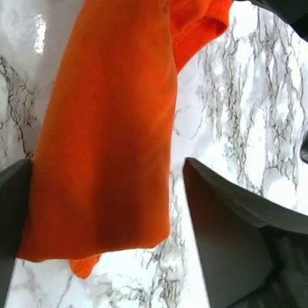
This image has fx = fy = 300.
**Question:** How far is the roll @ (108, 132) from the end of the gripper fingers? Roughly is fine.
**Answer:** 0.02 meters.

